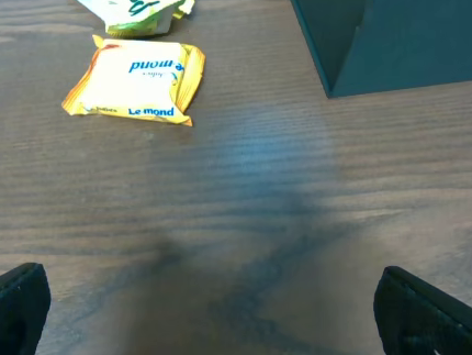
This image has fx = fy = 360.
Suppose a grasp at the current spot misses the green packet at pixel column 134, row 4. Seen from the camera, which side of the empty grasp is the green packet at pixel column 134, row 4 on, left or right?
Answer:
Left
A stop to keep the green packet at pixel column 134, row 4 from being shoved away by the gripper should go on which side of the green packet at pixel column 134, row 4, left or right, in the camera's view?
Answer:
Left
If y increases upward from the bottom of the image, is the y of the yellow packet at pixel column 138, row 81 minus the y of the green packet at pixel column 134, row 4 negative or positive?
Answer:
Negative
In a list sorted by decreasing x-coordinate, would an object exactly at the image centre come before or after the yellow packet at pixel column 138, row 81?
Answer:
Before
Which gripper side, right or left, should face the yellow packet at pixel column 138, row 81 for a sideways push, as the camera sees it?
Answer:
Left
